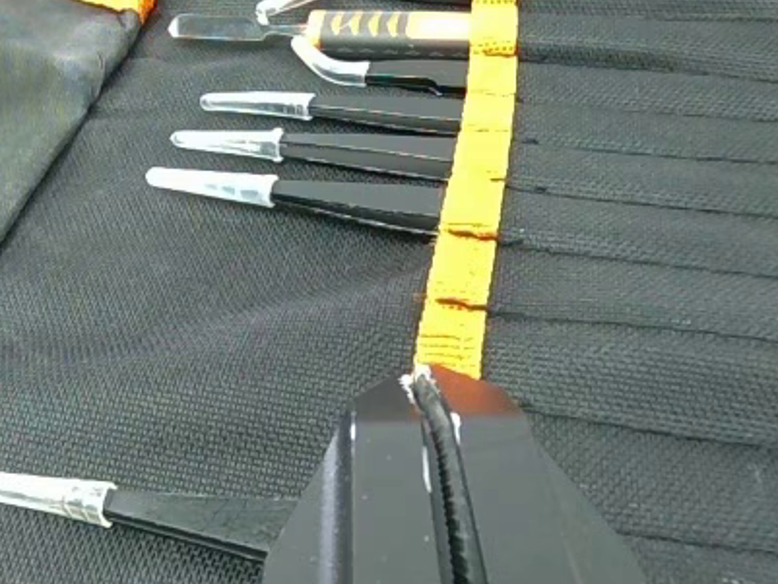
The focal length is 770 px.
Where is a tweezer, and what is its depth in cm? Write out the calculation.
Location: (418, 156)
Endpoints: (171, 139), (450, 159)
Size in the image = sqrt((450 - 171)^2 + (159 - 139)^2) = 280 px
True size ≈ 5.7 cm
Depth = focal length * true size / size in the image = 770 * 5.7 / 280 = 15.7 cm
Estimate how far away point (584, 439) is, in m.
0.10
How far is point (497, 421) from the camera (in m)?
0.08
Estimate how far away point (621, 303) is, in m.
0.12
